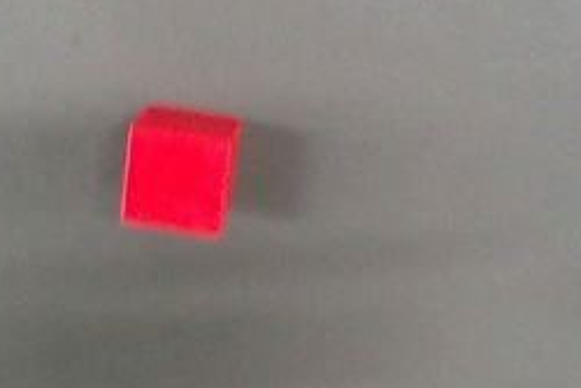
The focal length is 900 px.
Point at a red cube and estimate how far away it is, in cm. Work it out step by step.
Pixel: (180, 154)
Opposite edges: (171, 229), (188, 109)
Span in pixels = √((188 - 171)² + (229 - 109)²) = 121 px
Real span ≈ 4.5 cm
Depth = focal length × real span / span in pixels = 900 × 4.5 / 121 = 33.5 cm
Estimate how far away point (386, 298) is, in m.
0.355
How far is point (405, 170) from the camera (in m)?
0.339
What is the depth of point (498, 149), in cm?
33.4
